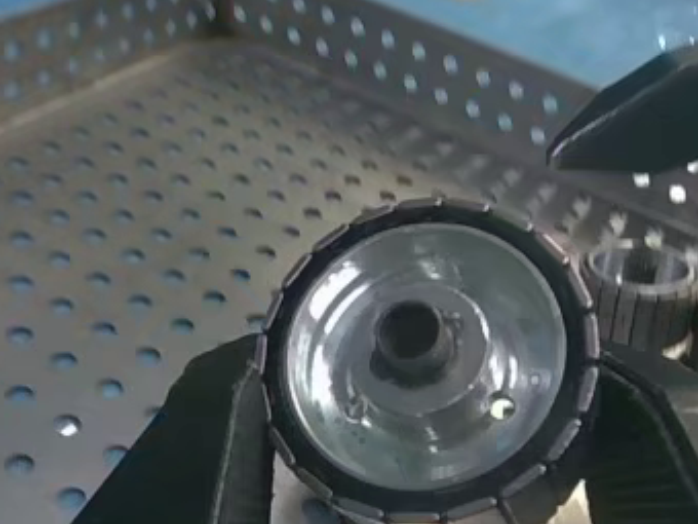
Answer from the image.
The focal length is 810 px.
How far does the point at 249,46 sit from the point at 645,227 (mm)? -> about 192 millimeters
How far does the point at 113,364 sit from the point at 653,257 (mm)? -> about 159 millimeters
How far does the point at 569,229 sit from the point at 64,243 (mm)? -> about 178 millimeters
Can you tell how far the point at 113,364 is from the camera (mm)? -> about 206 millimeters
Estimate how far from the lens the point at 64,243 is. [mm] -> about 238 millimeters
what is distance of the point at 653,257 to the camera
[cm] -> about 24.3 centimeters
